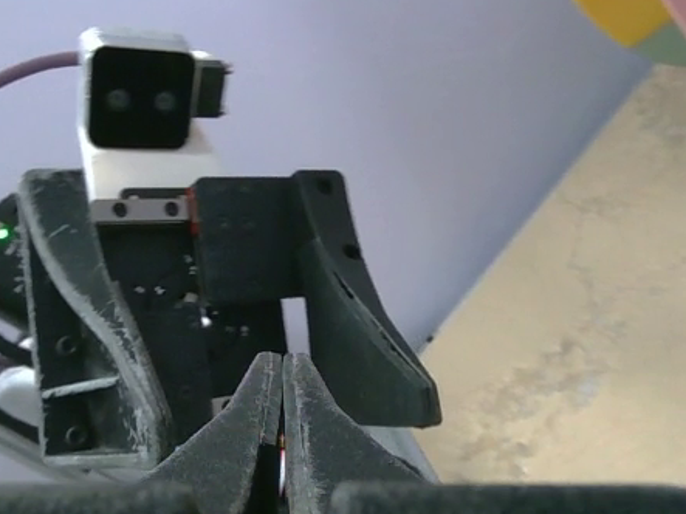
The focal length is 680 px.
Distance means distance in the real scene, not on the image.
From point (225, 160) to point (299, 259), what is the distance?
48.8 centimetres

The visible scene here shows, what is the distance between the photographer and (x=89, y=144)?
26.0 centimetres

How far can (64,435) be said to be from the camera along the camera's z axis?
8.13 inches

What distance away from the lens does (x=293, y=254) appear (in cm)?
26.6

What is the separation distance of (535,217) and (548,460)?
0.991ft

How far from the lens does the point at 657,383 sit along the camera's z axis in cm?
49.1

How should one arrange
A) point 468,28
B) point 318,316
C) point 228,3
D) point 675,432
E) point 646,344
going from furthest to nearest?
point 468,28 > point 228,3 > point 646,344 > point 675,432 > point 318,316

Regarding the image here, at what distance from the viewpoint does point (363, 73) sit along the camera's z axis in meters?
0.73

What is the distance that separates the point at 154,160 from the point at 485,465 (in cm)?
42.8

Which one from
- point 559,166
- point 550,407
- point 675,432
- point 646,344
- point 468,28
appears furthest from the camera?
point 559,166

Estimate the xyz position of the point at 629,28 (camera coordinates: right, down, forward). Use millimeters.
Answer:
(235, -188, 584)

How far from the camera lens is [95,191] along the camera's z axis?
9.76 inches

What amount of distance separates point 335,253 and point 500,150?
0.58 metres

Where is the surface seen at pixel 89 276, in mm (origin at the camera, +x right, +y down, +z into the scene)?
(-78, 6, 201)

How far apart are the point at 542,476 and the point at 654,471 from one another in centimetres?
9.2

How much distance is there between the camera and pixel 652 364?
1.655 feet

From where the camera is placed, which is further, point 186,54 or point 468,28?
point 468,28

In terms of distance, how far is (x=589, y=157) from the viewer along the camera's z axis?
73.0 cm

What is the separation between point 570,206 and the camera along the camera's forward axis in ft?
2.31

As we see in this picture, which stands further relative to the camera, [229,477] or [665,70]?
[665,70]

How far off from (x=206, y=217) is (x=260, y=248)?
0.079ft

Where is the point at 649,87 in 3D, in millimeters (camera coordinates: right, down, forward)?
(308, -170, 714)

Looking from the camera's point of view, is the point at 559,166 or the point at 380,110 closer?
the point at 380,110
